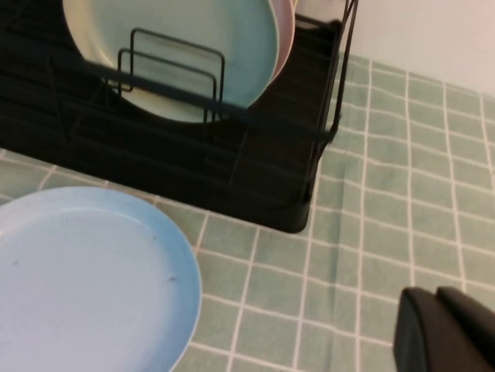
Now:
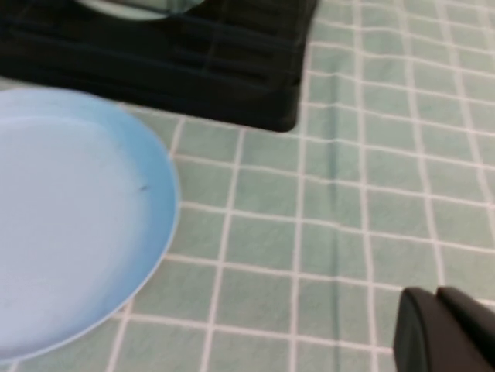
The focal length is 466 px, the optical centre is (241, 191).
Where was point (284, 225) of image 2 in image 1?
[287, 324]
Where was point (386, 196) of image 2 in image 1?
[378, 302]
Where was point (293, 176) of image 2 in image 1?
[299, 277]
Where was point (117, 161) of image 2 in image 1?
[151, 252]
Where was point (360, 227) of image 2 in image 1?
[353, 331]
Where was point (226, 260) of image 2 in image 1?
[236, 351]
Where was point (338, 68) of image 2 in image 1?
[346, 174]
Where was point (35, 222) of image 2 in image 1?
[79, 306]
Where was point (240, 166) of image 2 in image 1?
[254, 263]
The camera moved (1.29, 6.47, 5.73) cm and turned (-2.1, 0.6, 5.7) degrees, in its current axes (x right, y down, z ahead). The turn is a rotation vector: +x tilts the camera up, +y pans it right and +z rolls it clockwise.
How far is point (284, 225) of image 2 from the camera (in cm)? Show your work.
In image 1: (287, 324)
Lens distortion: small
Without the rotation = (287, 324) rotated by (2.1, -0.6, -5.7) degrees = (294, 301)
Parallax in y = 301 - 225 = 76 px
Pixels from centre = 301 - 191 = 110 px
Depth = (focal length × move down - pixels from centre × move ahead) / parallax = (466 × 6.47 - 110 × 5.73) / 76 = (3015.02 - 630.3) / 76 = 2384.72 / 76 = 31.4 cm
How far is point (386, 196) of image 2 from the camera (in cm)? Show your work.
In image 1: (378, 302)
Lens distortion: small
Without the rotation = (378, 302) rotated by (2.1, -0.6, -5.7) degrees = (381, 270)
Parallax in y = 270 - 196 = 74 px
Pixels from centre = 270 - 191 = 79 px
Depth = (focal length × move down - pixels from centre × move ahead) / parallax = (466 × 6.47 - 79 × 5.73) / 74 = (3015.02 - 452.67) / 74 = 2562.35 / 74 = 34.6 cm
